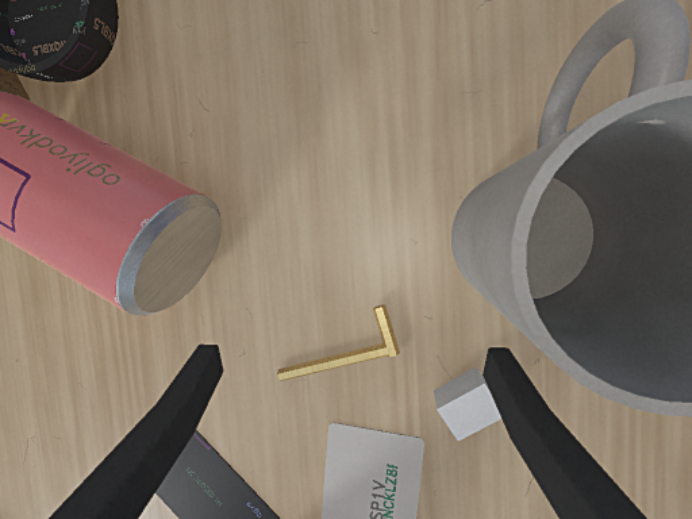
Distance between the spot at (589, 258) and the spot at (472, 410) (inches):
4
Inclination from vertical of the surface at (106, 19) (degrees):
12
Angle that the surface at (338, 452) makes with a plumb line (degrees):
90
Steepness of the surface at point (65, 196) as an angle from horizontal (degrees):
20
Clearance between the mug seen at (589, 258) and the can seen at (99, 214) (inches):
5
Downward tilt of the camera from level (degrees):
79
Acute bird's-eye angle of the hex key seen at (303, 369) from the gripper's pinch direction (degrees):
17
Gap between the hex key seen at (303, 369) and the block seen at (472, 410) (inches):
1
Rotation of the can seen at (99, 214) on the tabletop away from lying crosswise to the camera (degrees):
27
